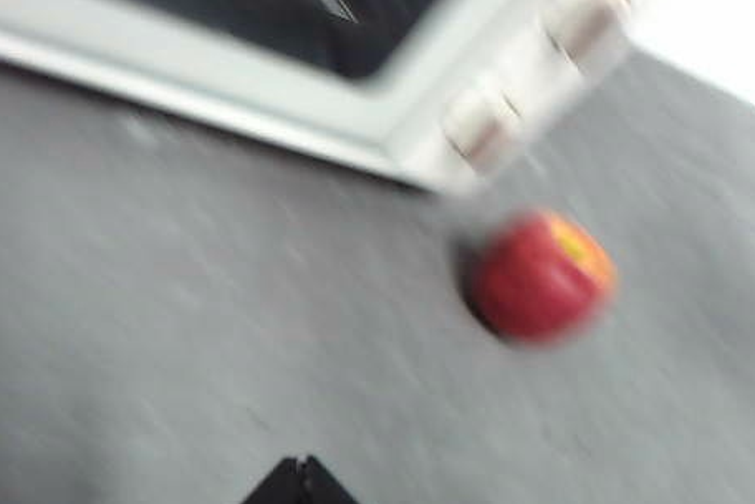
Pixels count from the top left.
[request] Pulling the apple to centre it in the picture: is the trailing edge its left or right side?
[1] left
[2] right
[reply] [2] right
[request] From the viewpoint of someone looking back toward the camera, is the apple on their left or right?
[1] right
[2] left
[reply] [2] left
